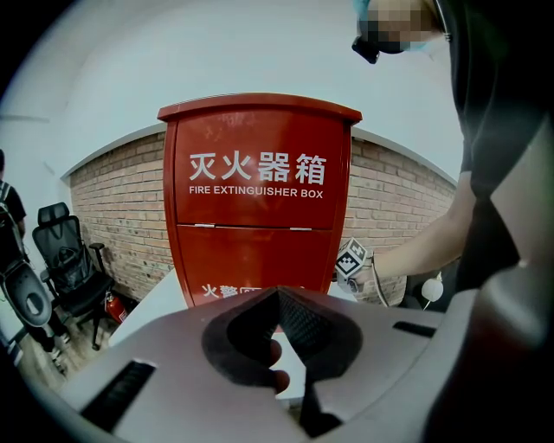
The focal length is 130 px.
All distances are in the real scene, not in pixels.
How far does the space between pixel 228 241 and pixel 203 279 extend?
0.112 m

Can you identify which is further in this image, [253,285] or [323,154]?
[253,285]

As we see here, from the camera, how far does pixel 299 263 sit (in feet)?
0.784

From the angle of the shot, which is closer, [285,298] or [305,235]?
[285,298]

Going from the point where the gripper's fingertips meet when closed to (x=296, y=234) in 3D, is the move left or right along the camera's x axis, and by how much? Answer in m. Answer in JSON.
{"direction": "right", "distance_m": 0.026}

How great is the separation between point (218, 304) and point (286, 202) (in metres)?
0.167

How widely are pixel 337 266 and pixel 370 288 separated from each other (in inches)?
34.68

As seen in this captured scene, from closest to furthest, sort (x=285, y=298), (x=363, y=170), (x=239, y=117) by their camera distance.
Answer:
1. (x=285, y=298)
2. (x=239, y=117)
3. (x=363, y=170)

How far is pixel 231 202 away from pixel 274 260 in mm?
129

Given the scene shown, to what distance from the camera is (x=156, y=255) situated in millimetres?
675

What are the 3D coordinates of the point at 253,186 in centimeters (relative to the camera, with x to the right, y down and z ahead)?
(-3.7, -5.5, 19.7)

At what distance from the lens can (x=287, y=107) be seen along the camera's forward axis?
16.1 cm

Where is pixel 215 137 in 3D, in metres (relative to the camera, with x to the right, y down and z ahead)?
(-0.095, -0.133, 0.173)

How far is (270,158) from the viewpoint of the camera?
7.35 inches

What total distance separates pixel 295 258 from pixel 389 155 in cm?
85.8

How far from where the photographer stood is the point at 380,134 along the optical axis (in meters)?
0.441

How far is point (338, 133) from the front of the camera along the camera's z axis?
0.582 ft

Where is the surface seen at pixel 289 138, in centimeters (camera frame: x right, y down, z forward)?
(1.9, -12.6, 17.9)

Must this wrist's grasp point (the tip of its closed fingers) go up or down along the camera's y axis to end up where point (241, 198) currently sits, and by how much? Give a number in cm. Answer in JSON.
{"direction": "up", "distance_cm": 9.0}

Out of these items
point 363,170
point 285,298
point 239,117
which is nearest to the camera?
point 285,298

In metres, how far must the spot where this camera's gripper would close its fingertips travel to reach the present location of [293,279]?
0.153

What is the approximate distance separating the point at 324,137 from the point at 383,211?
77.7 centimetres

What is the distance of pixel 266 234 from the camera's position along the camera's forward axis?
22.0 centimetres

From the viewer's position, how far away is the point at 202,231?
0.213 metres

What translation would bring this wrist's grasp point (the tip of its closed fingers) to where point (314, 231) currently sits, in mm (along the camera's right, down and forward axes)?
(58, -37, 113)

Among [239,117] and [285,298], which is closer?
[285,298]

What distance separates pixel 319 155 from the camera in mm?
187
